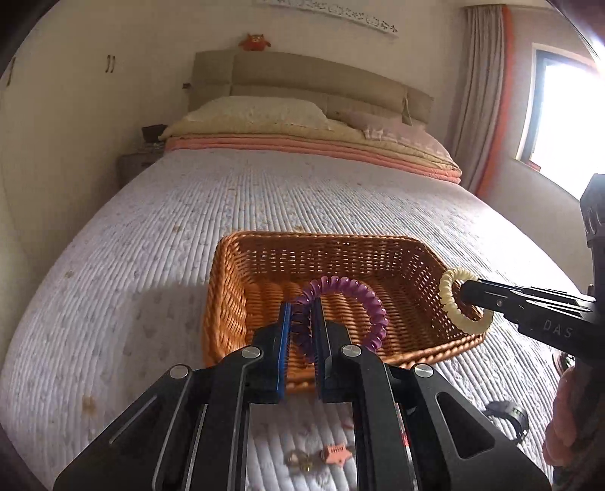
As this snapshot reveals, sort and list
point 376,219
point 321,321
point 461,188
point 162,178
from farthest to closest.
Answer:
point 461,188 → point 162,178 → point 376,219 → point 321,321

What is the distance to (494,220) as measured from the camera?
796 mm

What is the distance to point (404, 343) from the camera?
0.764 feet

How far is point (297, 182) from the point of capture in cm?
64.1

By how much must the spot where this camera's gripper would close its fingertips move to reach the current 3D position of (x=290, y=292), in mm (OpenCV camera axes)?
(-13, 16, 143)

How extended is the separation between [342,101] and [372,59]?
1.748ft

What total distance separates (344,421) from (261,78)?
1696 millimetres

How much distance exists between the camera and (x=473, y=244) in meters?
0.51

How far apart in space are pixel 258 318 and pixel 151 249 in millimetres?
215

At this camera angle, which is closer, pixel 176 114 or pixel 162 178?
pixel 162 178

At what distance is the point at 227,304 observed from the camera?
195mm

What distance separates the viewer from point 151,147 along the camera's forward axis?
1.24 m

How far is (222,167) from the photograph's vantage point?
26.92 inches

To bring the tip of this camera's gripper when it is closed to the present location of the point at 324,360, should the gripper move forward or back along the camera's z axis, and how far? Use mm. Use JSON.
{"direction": "back", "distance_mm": 52}

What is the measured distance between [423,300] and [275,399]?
281mm

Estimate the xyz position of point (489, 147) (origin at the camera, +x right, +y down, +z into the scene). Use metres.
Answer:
(1.575, -0.867, 1.339)

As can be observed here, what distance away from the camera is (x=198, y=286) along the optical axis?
0.889 feet

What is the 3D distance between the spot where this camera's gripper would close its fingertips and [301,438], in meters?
0.12

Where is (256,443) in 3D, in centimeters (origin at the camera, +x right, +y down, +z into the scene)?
(-3.8, 15.8, 13.8)

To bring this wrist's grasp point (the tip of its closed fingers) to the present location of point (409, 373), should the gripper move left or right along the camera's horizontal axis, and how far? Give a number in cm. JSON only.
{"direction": "right", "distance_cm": 3.8}

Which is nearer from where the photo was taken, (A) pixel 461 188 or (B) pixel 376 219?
(B) pixel 376 219

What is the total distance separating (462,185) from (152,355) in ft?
7.45

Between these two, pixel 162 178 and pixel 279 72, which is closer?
pixel 162 178

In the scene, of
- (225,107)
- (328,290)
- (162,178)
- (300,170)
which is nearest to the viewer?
(328,290)

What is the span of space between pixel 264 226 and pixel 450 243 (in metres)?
0.44

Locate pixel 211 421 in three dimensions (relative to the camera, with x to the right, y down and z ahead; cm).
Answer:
(-2.4, 4.5, 4.5)

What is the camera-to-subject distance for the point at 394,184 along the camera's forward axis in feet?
2.72
